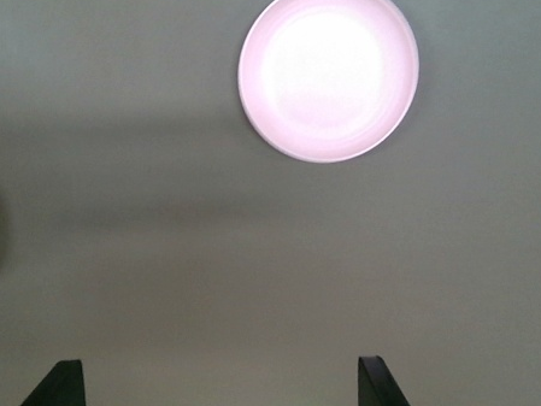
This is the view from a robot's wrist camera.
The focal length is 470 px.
How far is the pink plate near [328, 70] beyond where the jaws currently end, along the gripper axis? I need it in millimetres. No need to be exact. Spell it out. -> Three hundred ninety-one millimetres
how much to move the arm left or right and up or down so it lines up with the pink plate
I need it in millimetres. No need to be exact. Spell it out. -> One hundred two millimetres to the right, one hundred fifty-nine millimetres up
